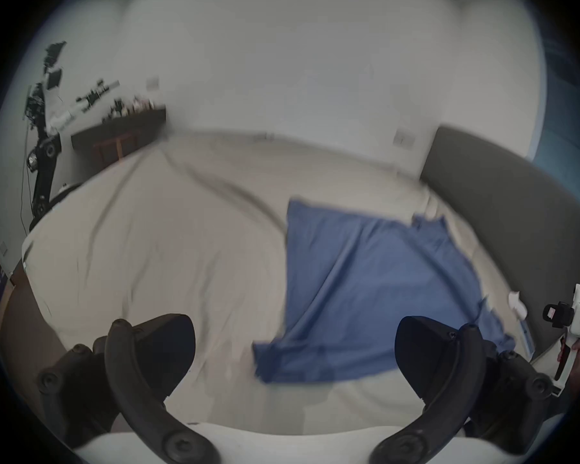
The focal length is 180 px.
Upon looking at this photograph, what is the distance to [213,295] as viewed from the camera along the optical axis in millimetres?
296

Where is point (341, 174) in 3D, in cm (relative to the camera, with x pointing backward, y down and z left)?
(-90.3, -30.4, -26.7)

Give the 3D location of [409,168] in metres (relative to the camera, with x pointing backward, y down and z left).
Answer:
(-1.261, -0.529, -0.995)

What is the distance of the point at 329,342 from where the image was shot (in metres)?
0.263

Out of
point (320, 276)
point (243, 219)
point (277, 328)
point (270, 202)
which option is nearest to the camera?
point (277, 328)

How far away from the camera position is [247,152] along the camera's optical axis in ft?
3.082

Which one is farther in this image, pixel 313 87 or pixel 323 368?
pixel 313 87

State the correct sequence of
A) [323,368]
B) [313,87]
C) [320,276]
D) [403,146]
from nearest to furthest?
[323,368] < [320,276] < [313,87] < [403,146]

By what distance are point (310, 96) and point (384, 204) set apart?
944 millimetres

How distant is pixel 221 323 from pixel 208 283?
81 mm

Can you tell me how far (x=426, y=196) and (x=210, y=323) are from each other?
1314 millimetres

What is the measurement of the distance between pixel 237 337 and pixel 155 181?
2.055 feet

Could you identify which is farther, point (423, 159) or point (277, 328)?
point (423, 159)

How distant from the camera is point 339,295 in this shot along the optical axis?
0.335 m

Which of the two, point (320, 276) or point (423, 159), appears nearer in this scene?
point (320, 276)

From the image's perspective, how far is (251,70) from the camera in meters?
0.961

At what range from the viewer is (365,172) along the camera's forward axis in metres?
1.028

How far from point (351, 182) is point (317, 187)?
225 millimetres

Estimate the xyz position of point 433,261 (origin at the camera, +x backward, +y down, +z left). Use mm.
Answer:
(-456, 97, -451)

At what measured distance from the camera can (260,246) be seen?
1.321 feet

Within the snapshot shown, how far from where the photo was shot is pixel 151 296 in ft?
0.847

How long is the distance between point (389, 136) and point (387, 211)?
88.0 cm

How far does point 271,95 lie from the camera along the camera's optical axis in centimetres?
107.9
